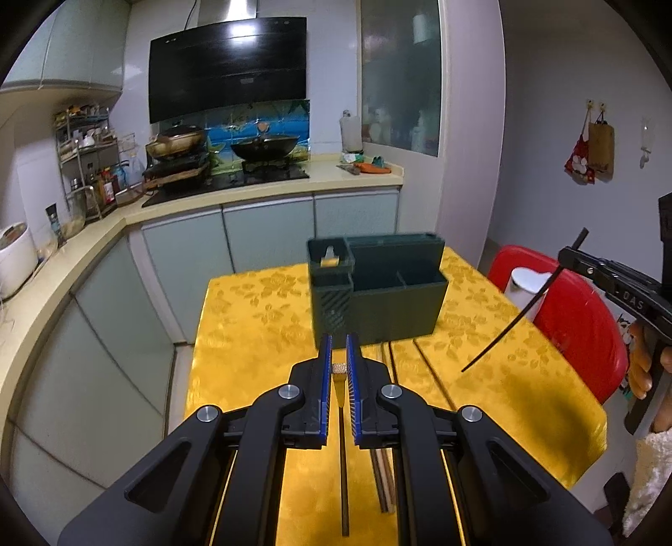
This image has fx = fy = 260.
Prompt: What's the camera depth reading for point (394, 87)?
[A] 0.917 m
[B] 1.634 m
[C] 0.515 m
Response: [A]

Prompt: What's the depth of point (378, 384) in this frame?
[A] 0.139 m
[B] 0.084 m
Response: [B]

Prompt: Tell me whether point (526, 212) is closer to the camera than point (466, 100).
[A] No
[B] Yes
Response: [A]

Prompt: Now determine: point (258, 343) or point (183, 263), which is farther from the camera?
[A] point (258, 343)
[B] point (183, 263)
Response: [B]

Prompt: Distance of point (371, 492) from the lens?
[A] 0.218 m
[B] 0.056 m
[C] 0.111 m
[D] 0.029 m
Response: [A]

